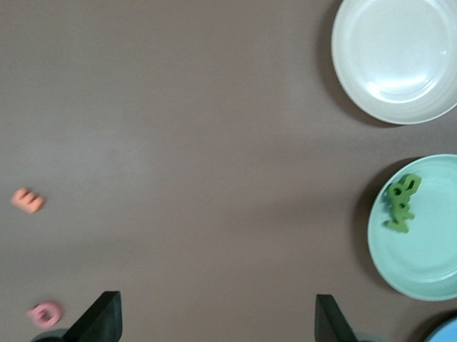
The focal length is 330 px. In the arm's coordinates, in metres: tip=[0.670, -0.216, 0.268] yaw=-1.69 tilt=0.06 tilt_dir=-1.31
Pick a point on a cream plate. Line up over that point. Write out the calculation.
Cream plate: pixel (407, 47)
Going straight down, the gripper lands at: (220, 218)
Gap right in the image ≈ 0.250 m
Gap up in the image ≈ 0.223 m
Image right, in the arm's axes = (cos(yaw), sin(yaw)) = (cos(-1.69), sin(-1.69)) = (-0.119, -0.993)
Image up, in the arm's axes = (-sin(yaw), cos(yaw)) = (0.993, -0.119)
Move = gap right · image right + gap up · image up = 0.250 · (-0.119, -0.993) + 0.223 · (0.993, -0.119) = (0.192, -0.275) m
New position = tip + move = (0.670, -0.216) + (0.192, -0.275) = (0.862, -0.491) m
Distance to move = √(0.192² + (-0.275)²) = 0.335 m
Lined up to begin with (within 0.02 m)? 0.335 ≥ 0.02, so no
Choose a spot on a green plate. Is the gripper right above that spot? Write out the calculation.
Green plate: pixel (454, 242)
Going straight down, the gripper lands at: (220, 218)
Gap right in the image ≈ 0.327 m
Gap up in the image ≈ -0.042 m
Image right, in the arm's axes = (cos(yaw), sin(yaw)) = (cos(-1.69), sin(-1.69)) = (-0.119, -0.993)
Image up, in the arm's axes = (-sin(yaw), cos(yaw)) = (0.993, -0.119)
Move = gap right · image right + gap up · image up = 0.327 · (-0.119, -0.993) + (-0.042) · (0.993, -0.119) = (-0.081, -0.320) m
New position = tip + move = (0.670, -0.216) + (-0.081, -0.320) = (0.589, -0.536) m
Distance to move = √((-0.081)² + (-0.320)²) = 0.330 m
Lined up (within 0.02 m)? 0.330 ≥ 0.02, so no
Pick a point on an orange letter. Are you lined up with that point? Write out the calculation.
Orange letter: pixel (28, 201)
Going straight down, the gripper lands at: (220, 218)
Gap right in the image ≈ -0.249 m
Gap up in the image ≈ 0.029 m
Image right, in the arm's axes = (cos(yaw), sin(yaw)) = (cos(-1.69), sin(-1.69)) = (-0.119, -0.993)
Image up, in the arm's axes = (-sin(yaw), cos(yaw)) = (0.993, -0.119)
Move = gap right · image right + gap up · image up = -0.249 · (-0.119, -0.993) + 0.029 · (0.993, -0.119) = (0.058, 0.244) m
New position = tip + move = (0.670, -0.216) + (0.058, 0.244) = (0.728, 0.028) m
Distance to move = √(0.058² + 0.244²) = 0.251 m
Lined up (within 0.02 m)? 0.251 ≥ 0.02, so no
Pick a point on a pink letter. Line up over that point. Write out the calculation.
Pink letter: pixel (45, 314)
Going straight down, the gripper lands at: (220, 218)
Gap right in the image ≈ -0.240 m
Gap up in the image ≈ -0.127 m
Image right, in the arm's axes = (cos(yaw), sin(yaw)) = (cos(-1.69), sin(-1.69)) = (-0.119, -0.993)
Image up, in the arm's axes = (-sin(yaw), cos(yaw)) = (0.993, -0.119)
Move = gap right · image right + gap up · image up = -0.240 · (-0.119, -0.993) + (-0.127) · (0.993, -0.119) = (-0.098, 0.253) m
New position = tip + move = (0.670, -0.216) + (-0.098, 0.253) = (0.572, 0.037) m
Distance to move = √((-0.098)² + 0.253²) = 0.271 m
Lined up to begin with (within 0.02 m)? 0.271 ≥ 0.02, so no
